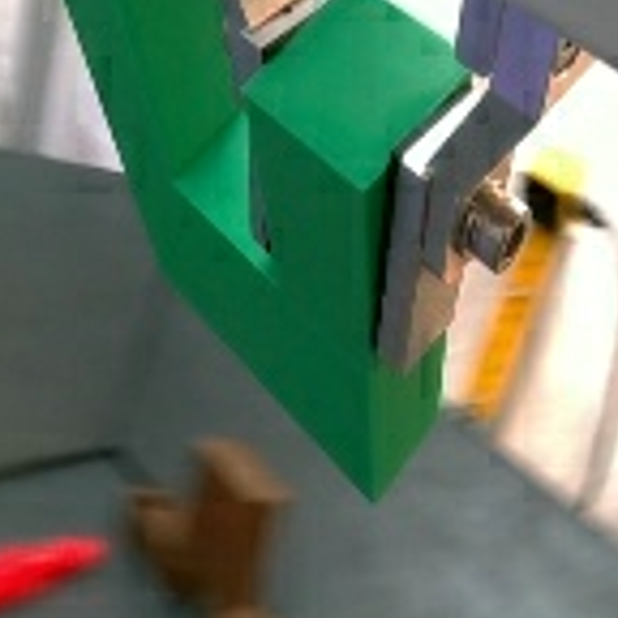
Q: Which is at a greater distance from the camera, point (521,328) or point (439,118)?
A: Point (521,328) sits farther back.
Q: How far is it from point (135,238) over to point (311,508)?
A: Roughly 0.277 m.
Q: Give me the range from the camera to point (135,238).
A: 0.670 m from the camera.
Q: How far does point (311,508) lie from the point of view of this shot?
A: About 0.542 m.
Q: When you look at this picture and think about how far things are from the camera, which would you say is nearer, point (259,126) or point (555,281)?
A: Looks like point (259,126).
